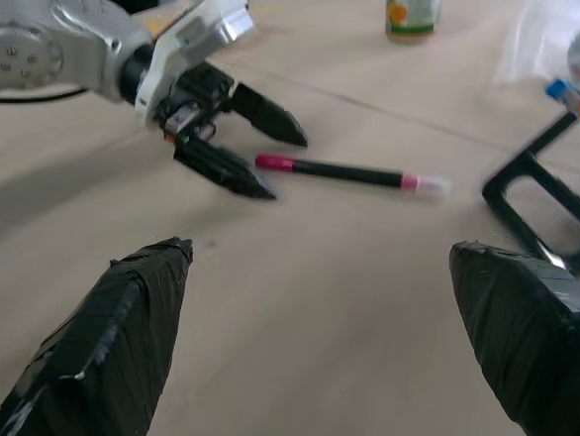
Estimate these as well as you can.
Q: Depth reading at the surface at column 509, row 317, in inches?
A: about 2.9 in
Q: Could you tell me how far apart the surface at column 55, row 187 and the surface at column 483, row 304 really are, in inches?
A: about 12.2 in
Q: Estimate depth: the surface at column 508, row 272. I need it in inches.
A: about 3.0 in
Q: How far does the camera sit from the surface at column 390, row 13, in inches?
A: about 17.0 in
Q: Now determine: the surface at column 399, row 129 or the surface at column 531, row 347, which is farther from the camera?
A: the surface at column 399, row 129
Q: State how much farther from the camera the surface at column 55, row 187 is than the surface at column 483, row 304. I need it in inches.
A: about 8.4 in
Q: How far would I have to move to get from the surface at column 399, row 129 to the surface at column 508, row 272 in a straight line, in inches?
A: about 10.1 in
